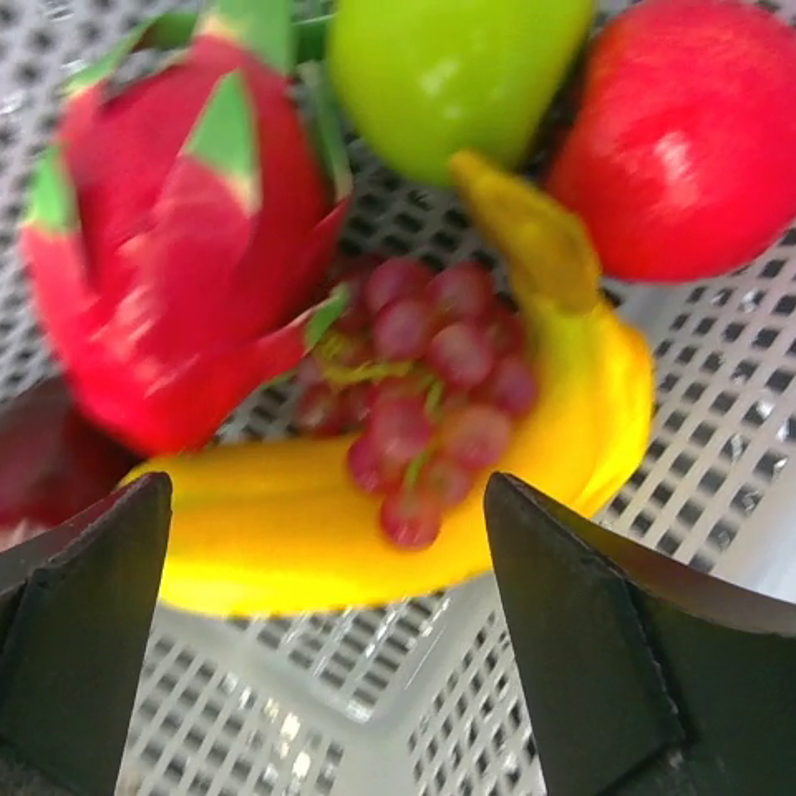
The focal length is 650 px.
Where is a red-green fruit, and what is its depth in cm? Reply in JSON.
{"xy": [700, 141], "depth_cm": 15.9}
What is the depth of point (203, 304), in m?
0.178
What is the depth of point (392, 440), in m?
0.175
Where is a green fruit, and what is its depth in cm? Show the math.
Pixel: (438, 78)
Edge pixels: (339, 92), (554, 92)
Size in the image = 554 - 339 = 215 px
True size ≈ 5.9 cm
Distance from the camera = focal length × true size / size in the image = 650 × 5.9 / 215 = 17.8 cm
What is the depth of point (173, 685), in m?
0.267
